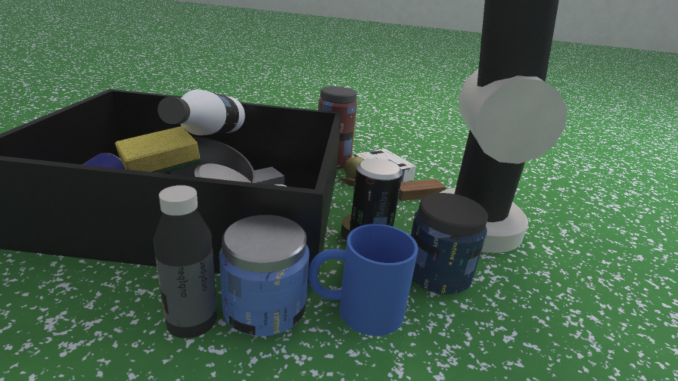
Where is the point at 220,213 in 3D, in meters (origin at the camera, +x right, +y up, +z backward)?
(-0.129, -0.025, -0.444)

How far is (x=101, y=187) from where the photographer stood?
44.0cm

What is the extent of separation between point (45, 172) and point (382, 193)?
1.191ft

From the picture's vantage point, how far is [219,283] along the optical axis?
468 millimetres

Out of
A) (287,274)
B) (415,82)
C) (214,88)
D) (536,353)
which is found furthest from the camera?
(415,82)

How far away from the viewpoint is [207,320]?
39.9 cm

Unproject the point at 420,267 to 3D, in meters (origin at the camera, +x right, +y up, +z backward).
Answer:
(0.095, -0.089, -0.476)

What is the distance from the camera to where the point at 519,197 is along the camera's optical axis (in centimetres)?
73.1

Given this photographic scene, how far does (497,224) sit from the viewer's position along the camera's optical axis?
0.571m

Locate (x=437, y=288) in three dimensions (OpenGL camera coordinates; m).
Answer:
(0.114, -0.113, -0.473)

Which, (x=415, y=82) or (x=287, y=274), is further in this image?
(x=415, y=82)

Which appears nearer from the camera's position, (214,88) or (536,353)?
(536,353)

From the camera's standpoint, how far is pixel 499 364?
1.307ft

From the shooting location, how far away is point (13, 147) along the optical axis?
19.87 inches

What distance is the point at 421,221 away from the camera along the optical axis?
0.468m

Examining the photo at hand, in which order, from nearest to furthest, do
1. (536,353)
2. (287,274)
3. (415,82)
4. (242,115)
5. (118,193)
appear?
(287,274) < (536,353) < (118,193) < (242,115) < (415,82)

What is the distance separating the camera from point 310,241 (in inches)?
17.83

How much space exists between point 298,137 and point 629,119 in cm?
117.0

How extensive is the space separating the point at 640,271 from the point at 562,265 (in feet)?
0.359

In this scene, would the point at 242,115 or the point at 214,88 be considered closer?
the point at 242,115

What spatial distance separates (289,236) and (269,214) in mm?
54

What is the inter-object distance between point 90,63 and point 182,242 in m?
1.327

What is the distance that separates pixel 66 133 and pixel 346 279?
475 mm
